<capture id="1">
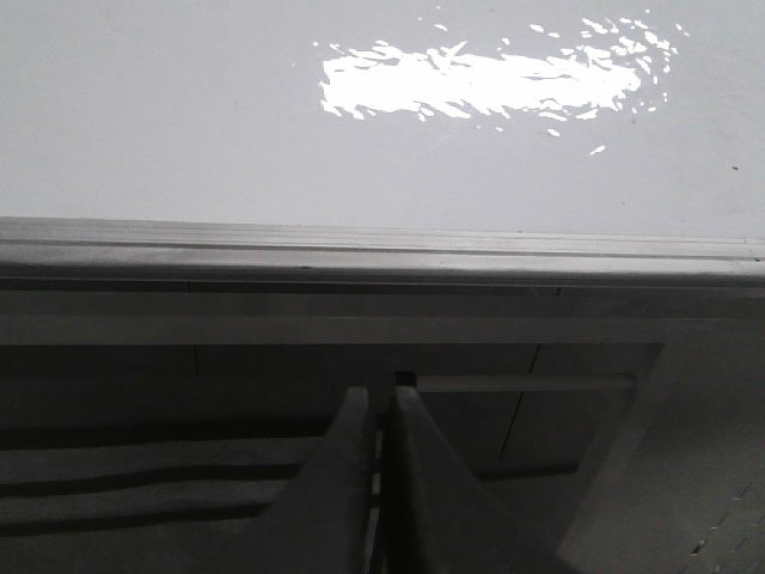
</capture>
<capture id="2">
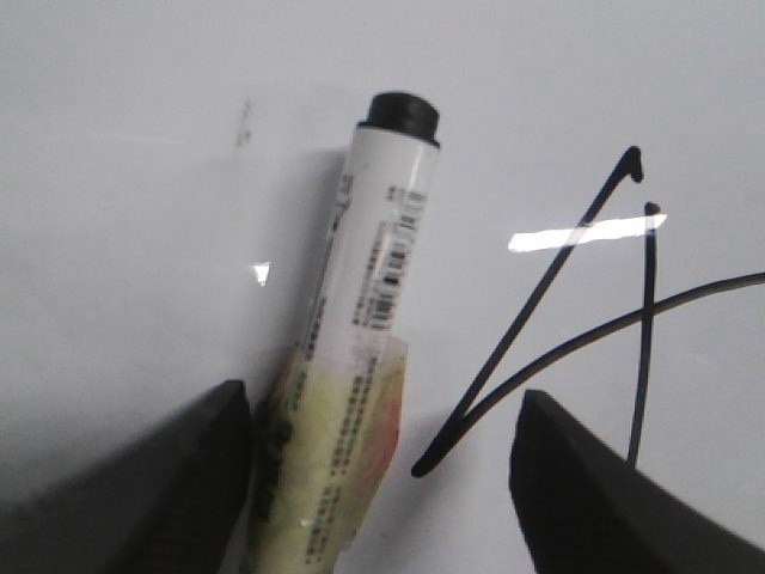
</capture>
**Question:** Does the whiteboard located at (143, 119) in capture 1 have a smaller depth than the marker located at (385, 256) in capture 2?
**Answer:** No.

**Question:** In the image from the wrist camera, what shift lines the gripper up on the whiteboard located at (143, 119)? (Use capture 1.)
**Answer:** Left: 9.3cm / up: 4.3cm.

